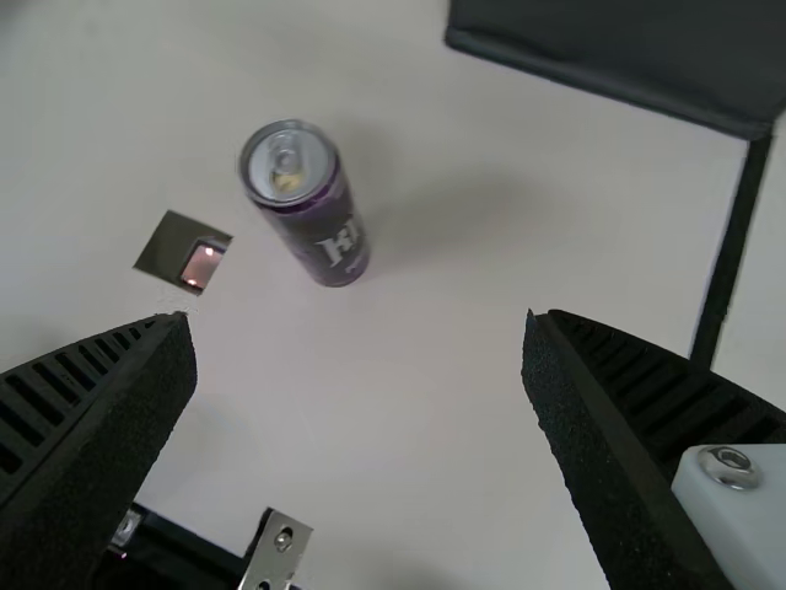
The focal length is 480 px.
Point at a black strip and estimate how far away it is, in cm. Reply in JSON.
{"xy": [732, 248], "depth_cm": 39.1}
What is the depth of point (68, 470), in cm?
6.8
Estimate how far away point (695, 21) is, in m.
0.35
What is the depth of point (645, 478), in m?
0.07
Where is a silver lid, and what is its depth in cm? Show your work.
Position in the image: (287, 156)
Edge pixels: (250, 187), (323, 136)
Span in pixels = sqrt((323 - 250)^2 + (187 - 136)^2) = 89 px
True span ≈ 5.0 cm
Depth = focal length * true span / span in pixels = 480 * 5.0 / 89 = 27.0 cm
